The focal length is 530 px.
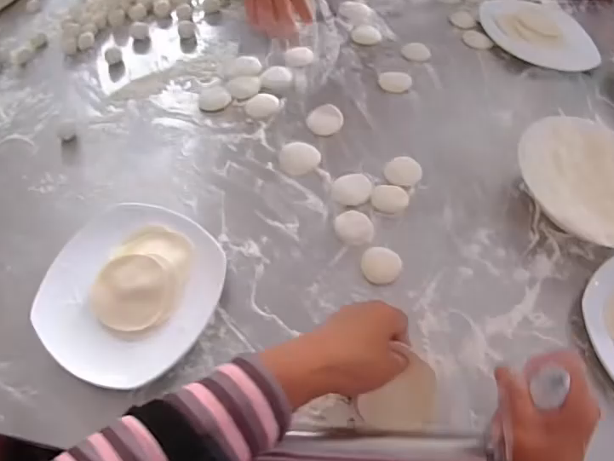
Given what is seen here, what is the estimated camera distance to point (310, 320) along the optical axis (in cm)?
46.4

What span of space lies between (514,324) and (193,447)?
0.32m

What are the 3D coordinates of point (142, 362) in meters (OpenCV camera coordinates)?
(-0.147, 0.110, 0.436)

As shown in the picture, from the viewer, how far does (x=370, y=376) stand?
0.35 m

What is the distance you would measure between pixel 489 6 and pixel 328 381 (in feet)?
2.21

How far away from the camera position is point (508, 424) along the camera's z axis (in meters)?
0.32

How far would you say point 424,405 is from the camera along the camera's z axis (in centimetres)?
40.9

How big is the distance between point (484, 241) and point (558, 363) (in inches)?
8.19

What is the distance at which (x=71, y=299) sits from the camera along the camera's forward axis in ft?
1.54

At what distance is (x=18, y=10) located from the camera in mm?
891

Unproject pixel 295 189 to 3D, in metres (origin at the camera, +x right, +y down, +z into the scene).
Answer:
(-0.012, -0.043, 0.550)

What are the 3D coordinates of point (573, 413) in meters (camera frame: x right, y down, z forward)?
(0.177, 0.117, 0.300)

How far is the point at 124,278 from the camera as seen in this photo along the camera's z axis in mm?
470

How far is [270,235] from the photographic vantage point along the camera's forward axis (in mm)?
516

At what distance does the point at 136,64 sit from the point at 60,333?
0.42 meters

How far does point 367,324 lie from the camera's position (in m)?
0.36
